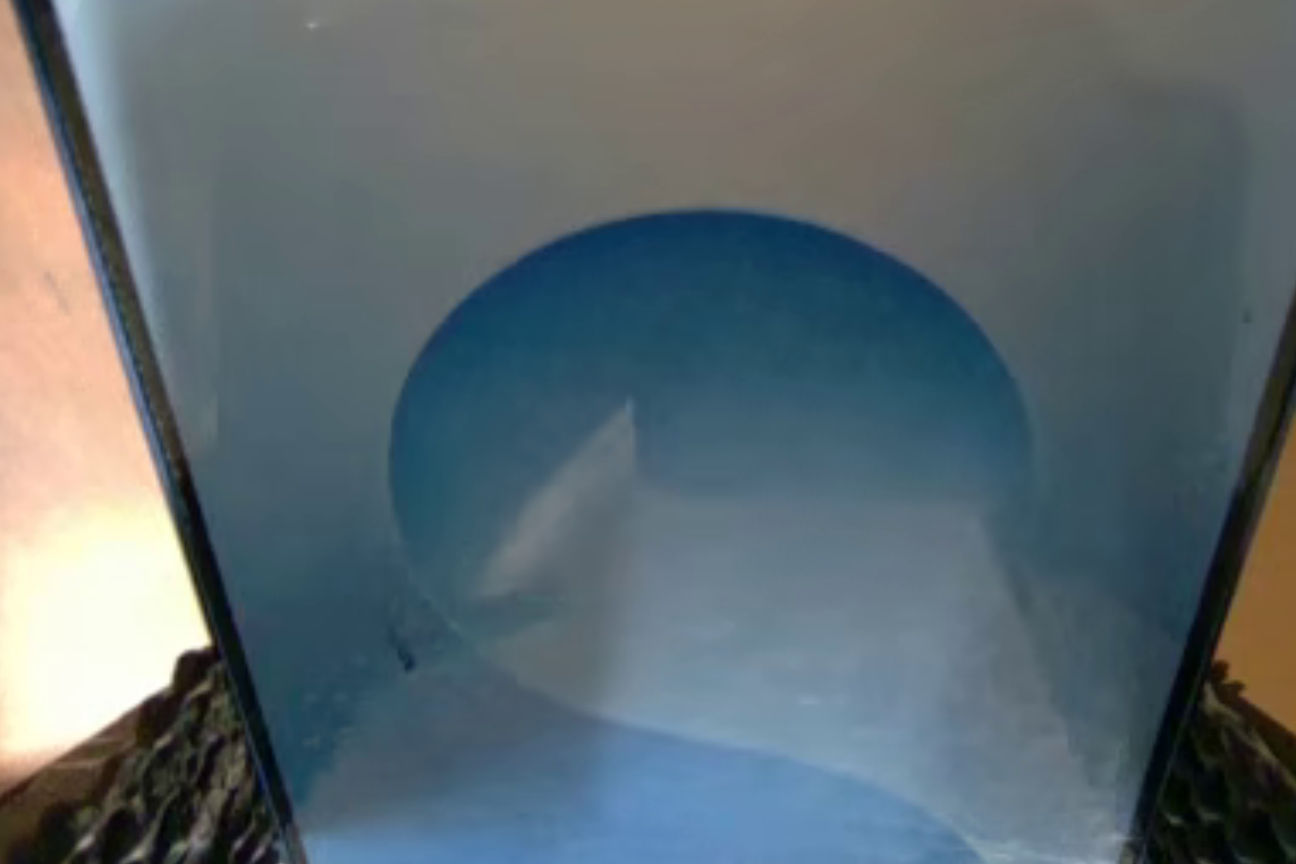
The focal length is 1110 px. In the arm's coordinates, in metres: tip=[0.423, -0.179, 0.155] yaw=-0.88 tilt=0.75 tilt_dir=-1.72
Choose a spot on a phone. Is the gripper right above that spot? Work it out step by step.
Phone: pixel (716, 103)
Spot straight below the gripper: (726, 729)
Error right in the image ≈ 0.011 m
Error up in the image ≈ 0.053 m
Image right, in the arm's axes = (cos(yaw), sin(yaw)) = (cos(-0.88), sin(-0.88)) = (0.637, -0.771)
Image up, in the arm's axes = (-sin(yaw), cos(yaw)) = (0.771, 0.637)
Move = error right × image right + error up × image up = 0.011 × (0.637, -0.771) + 0.053 × (0.771, 0.637) = (0.048, 0.025) m
New position = tip + move = (0.423, -0.179) + (0.048, 0.025) = (0.471, -0.154) m
Length of the move = √(0.048² + 0.025²) = 0.054 m
Lined up (within 0.02 m)? 0.054 ≥ 0.02, so no
